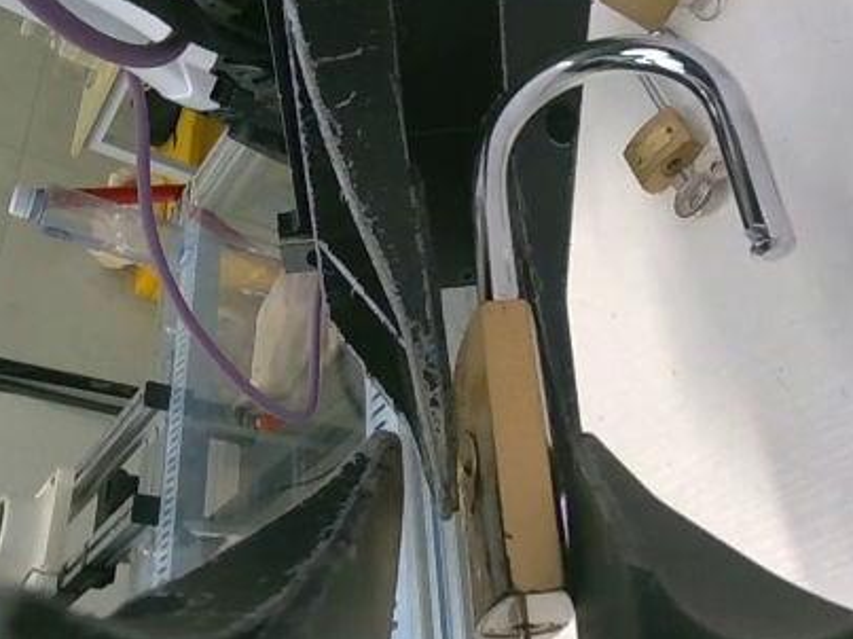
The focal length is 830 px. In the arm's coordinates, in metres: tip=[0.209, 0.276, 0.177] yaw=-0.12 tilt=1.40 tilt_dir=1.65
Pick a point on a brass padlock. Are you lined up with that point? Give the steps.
Brass padlock: pixel (504, 483)
Where the gripper would land if lowered vertically: (484, 448)
Error right in the picture: about 0.014 m
Error up in the picture: about -0.010 m
Picture right, in the arm's axes = (cos(yaw), sin(yaw)) = (cos(-0.12), sin(-0.12)) = (0.993, -0.120)
Picture up, in the arm's axes = (-sin(yaw), cos(yaw)) = (0.120, 0.993)
Move = error right * picture right + error up * picture up = 0.014 * (0.993, -0.120) + (-0.010) * (0.120, 0.993) = (0.013, -0.012) m
New position = tip + move = (0.209, 0.276) + (0.013, -0.012) = (0.222, 0.264) m
Distance to move = sqrt(0.013^2 + (-0.012)^2) = 0.018 m
Lined up (within 0.02 m)? 0.018 < 0.02, so yes
